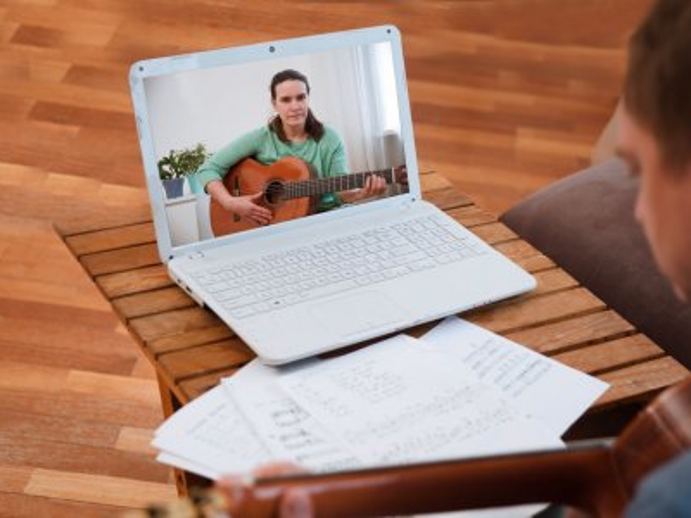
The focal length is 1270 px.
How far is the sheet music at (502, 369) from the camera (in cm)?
124.2
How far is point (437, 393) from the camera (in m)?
1.188
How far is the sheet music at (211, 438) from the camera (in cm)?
115.1
